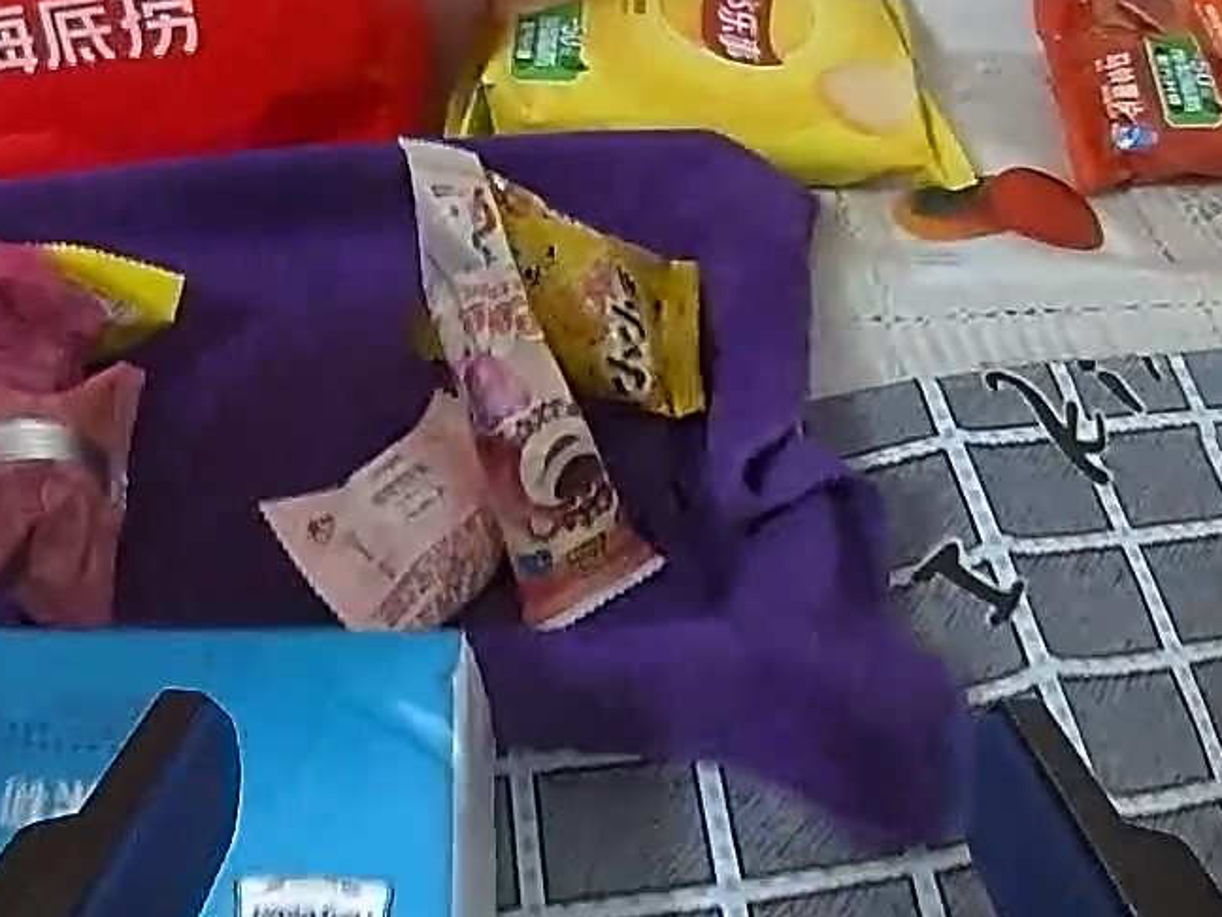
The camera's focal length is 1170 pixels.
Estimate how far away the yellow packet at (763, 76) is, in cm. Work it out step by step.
Physical size ~ 16.2 cm
Edge pixels: (488, 56), (924, 88)
Apparent size = sqrt((924 - 488)**2 + (88 - 56)**2) = 437 px
Depth = focal length * physical size / apparent size = 1170 * 16.2 / 437 = 43.4 cm
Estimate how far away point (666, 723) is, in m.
0.251
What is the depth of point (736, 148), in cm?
37.8
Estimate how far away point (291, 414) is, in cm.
34.0
